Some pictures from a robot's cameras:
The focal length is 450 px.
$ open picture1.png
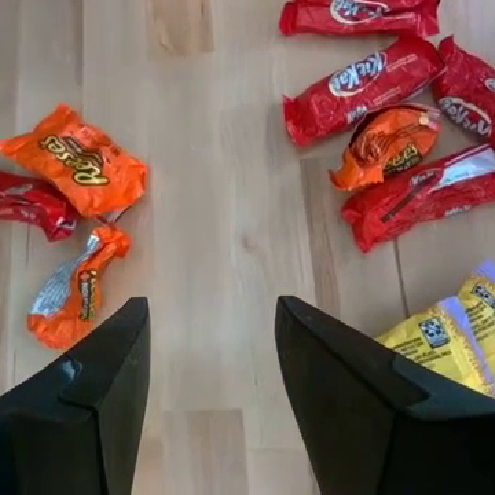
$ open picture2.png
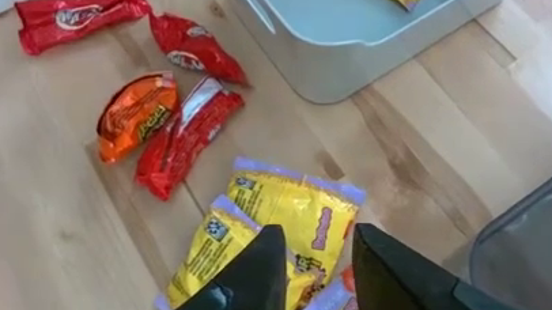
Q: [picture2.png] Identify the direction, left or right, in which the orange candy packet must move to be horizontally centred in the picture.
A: Right.
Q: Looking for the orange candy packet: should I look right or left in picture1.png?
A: Right.
